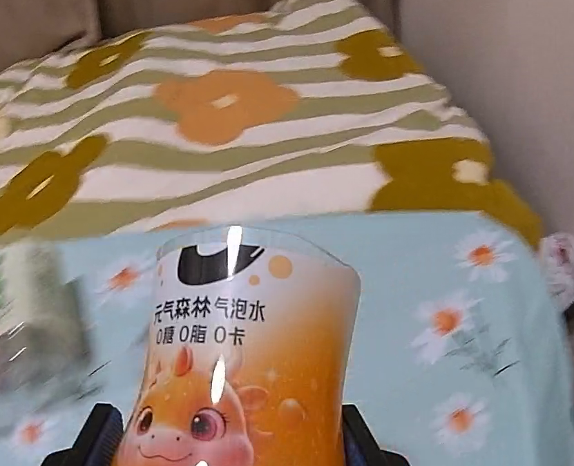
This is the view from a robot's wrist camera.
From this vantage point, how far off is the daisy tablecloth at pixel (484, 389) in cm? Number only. 25.1
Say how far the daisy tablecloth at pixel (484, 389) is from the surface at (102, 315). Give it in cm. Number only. 28.3
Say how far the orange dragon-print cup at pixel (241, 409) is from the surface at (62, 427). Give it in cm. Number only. 23.1
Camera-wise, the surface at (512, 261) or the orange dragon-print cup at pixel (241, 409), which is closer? orange dragon-print cup at pixel (241, 409)
